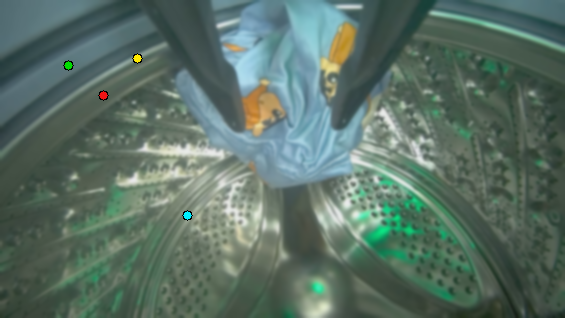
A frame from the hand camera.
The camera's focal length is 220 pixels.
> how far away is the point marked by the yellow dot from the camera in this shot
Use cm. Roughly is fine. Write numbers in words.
thirteen centimetres
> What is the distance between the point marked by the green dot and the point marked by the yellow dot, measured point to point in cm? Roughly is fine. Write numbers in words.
four centimetres
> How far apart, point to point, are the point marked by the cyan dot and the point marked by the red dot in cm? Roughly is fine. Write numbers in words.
twenty-five centimetres
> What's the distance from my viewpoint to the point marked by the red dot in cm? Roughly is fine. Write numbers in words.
thirteen centimetres
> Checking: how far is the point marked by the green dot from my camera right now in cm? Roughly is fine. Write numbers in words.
eleven centimetres
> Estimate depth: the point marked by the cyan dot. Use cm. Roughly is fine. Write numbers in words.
thirty-five centimetres
